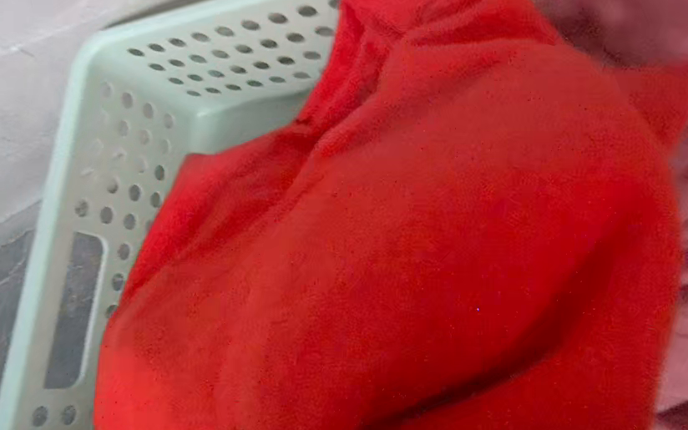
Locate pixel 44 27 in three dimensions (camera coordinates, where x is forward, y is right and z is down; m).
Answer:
(0.266, -0.154, -0.090)

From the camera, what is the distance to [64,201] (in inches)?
10.08

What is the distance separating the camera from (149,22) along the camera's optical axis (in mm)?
248

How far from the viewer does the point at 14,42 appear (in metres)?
0.270

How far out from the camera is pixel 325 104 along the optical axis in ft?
0.727

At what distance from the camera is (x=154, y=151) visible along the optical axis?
0.302 m

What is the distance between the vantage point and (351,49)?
8.32 inches

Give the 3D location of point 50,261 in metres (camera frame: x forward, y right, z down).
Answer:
(0.250, -0.137, 0.020)

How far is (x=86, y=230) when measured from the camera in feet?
0.874

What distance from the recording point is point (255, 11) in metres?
0.227

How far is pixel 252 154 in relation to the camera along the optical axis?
225 mm

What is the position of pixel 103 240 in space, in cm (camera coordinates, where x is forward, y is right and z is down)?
(27.7, -12.3, 1.1)
